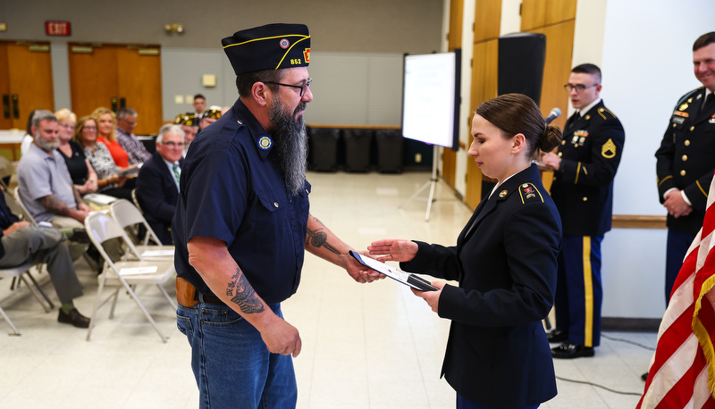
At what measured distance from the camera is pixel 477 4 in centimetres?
770

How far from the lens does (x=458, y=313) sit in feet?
5.04

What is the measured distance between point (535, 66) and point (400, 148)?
7870 millimetres

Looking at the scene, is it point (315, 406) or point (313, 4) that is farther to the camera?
point (313, 4)

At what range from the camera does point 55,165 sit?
4.58 metres

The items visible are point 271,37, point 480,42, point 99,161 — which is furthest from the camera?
point 480,42

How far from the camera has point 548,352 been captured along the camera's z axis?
1695mm

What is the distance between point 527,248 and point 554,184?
219 centimetres

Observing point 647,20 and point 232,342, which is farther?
point 647,20

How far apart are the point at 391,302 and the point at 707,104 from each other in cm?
251

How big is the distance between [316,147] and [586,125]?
27.6ft

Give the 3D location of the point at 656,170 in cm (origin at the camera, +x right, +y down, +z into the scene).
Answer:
(179, -21, 334)

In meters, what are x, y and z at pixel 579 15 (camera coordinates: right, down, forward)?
(1.59, -1.36, 4.00)

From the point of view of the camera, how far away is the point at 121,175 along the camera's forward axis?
5887 mm

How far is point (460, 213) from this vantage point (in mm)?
7641

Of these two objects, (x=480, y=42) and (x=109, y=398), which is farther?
(x=480, y=42)

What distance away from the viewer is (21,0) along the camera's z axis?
11234 millimetres

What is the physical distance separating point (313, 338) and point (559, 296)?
5.36 ft

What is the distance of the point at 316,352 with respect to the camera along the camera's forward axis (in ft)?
11.5

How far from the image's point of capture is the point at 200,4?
1159cm

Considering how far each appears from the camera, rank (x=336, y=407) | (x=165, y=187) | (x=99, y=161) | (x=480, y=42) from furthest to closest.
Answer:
(x=480, y=42)
(x=99, y=161)
(x=165, y=187)
(x=336, y=407)

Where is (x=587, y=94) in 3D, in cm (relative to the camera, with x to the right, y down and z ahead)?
(137, -66, 332)

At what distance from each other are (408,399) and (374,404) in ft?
0.64
